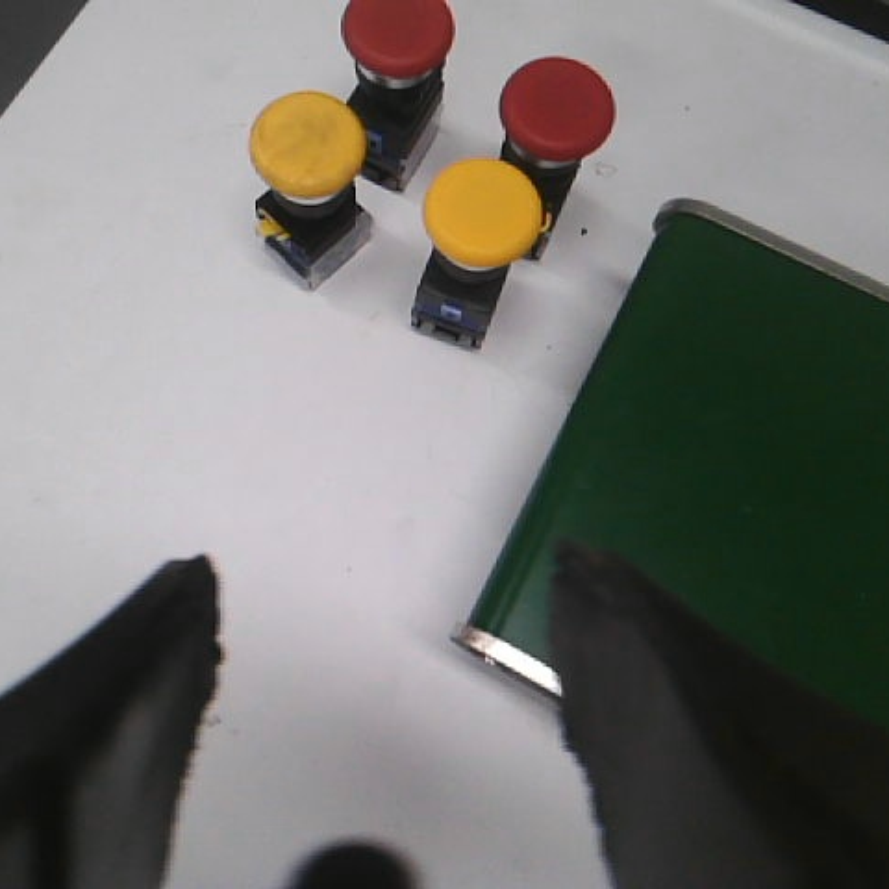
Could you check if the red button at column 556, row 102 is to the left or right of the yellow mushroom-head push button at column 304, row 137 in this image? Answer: Right.
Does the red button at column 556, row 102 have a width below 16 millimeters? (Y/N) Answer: N.
